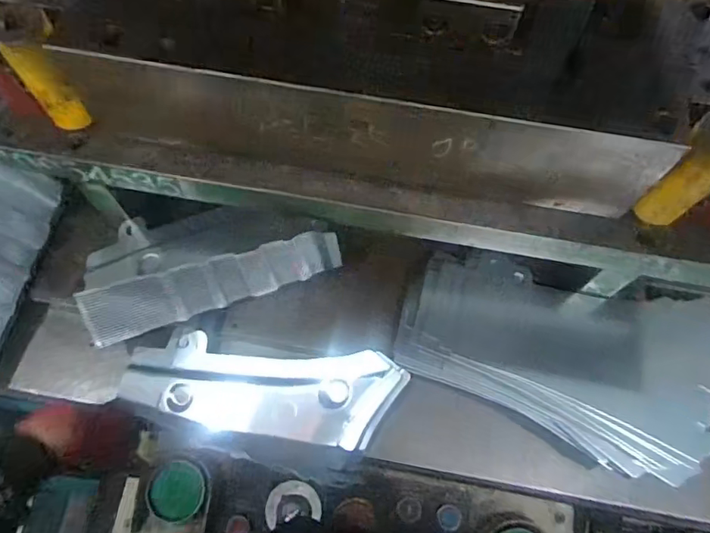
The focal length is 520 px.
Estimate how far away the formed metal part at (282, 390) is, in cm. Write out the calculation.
Endpoints: (129, 364), (393, 403)
Physical size ≈ 31.6 cm
Size in pixels = √((393 − 129)² + (403 − 364)²) = 267 px
Depth = focal length × physical size / size in pixels = 520 × 31.6 / 267 = 61.5 cm
